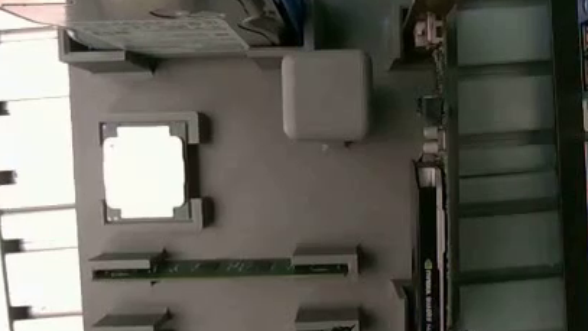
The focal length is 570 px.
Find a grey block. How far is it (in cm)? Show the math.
Pixel: (325, 93)
Opposite edges: (327, 51), (327, 142)
Size in pixels = 142 - 51 = 91 px
Physical size ≈ 2.9 cm
Distance from the camera = focal length × physical size / size in pixels = 570 × 2.9 / 91 = 18.2 cm
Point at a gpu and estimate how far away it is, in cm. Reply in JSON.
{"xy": [428, 244], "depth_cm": 25.4}
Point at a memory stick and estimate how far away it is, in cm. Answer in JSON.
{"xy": [224, 268], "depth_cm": 31.2}
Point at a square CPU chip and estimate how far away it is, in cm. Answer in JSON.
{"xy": [143, 172], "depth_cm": 30.6}
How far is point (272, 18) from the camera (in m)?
0.236
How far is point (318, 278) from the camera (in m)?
0.302
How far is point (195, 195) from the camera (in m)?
0.319
